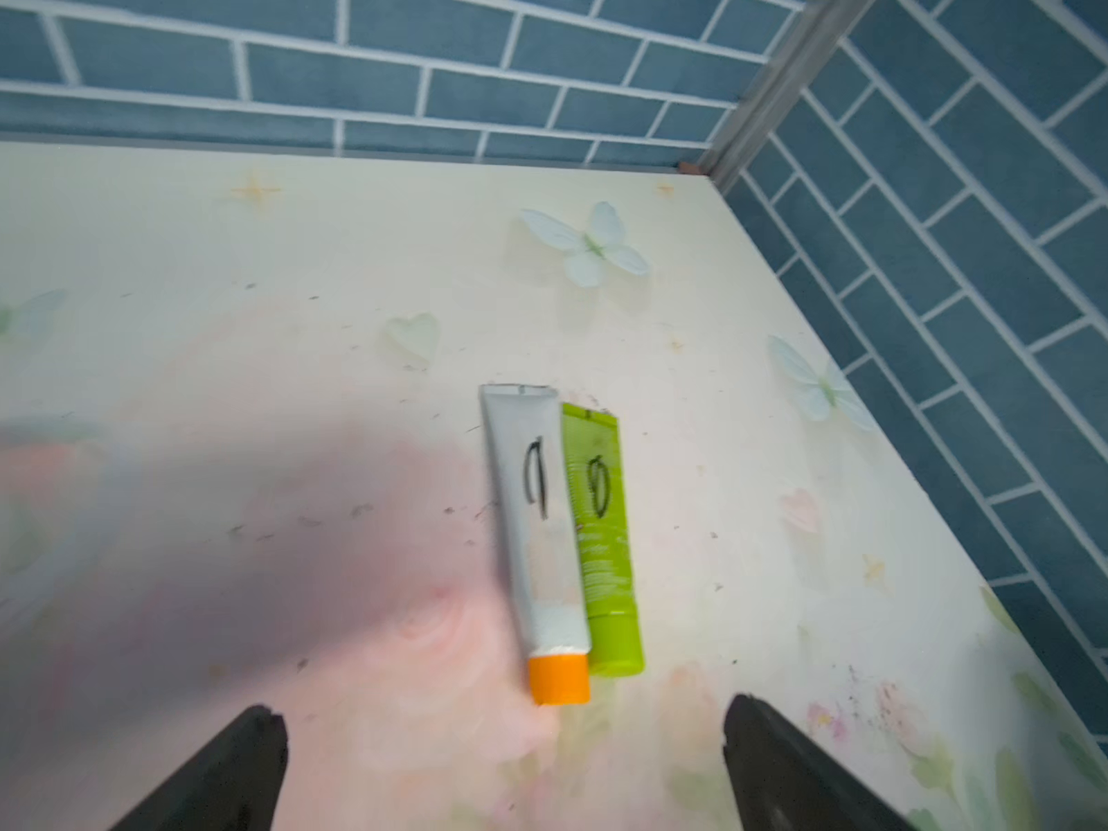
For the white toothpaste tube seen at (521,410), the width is 3.6 cm.
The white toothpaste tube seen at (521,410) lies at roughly 27.4 cm from the camera.
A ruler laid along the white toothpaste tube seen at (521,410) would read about 16.3 cm.
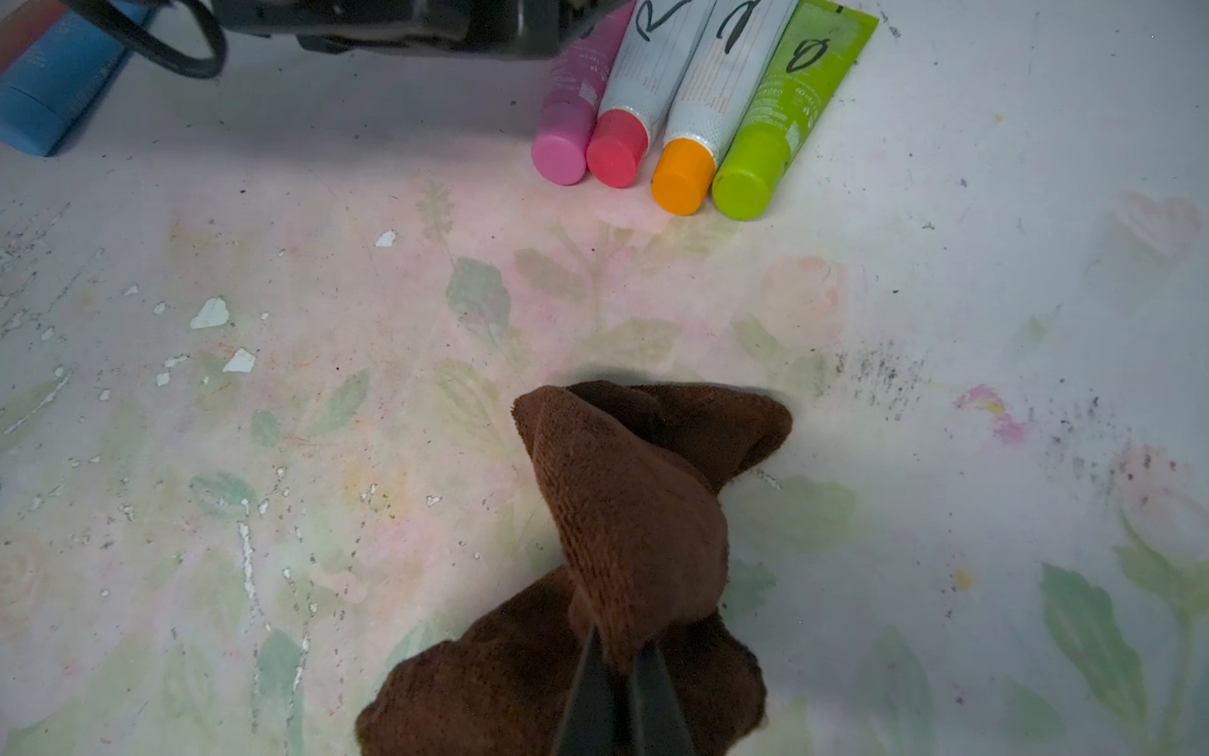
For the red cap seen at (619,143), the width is 2.7 cm.
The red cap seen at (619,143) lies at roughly 21.3 cm from the camera.
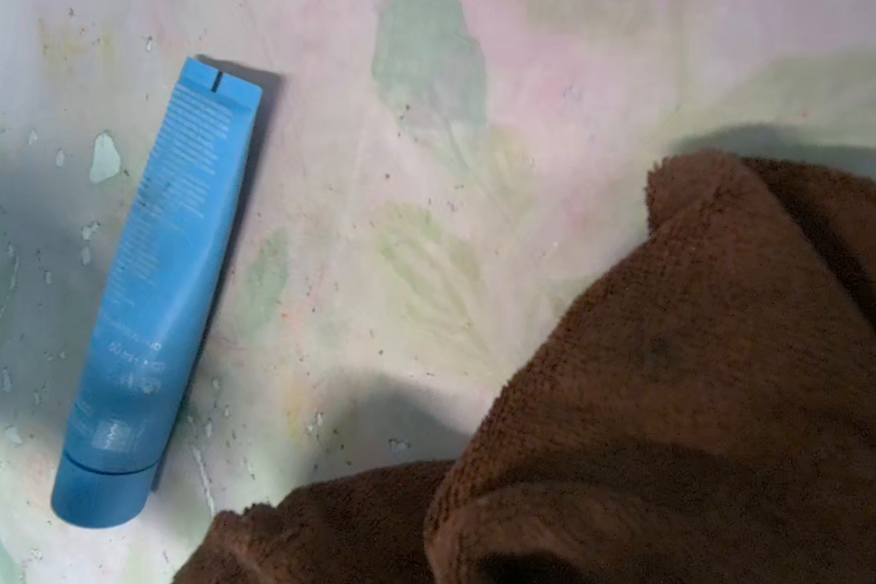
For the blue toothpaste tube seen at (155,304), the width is 3.5 cm.
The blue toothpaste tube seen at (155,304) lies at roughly 16.3 cm from the camera.
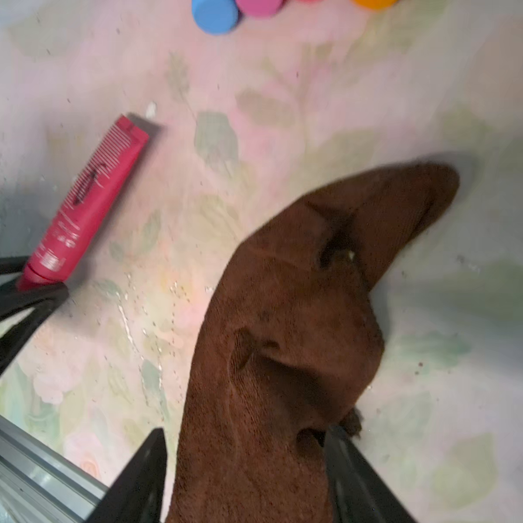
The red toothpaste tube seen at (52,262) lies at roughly 22.9 cm from the camera.
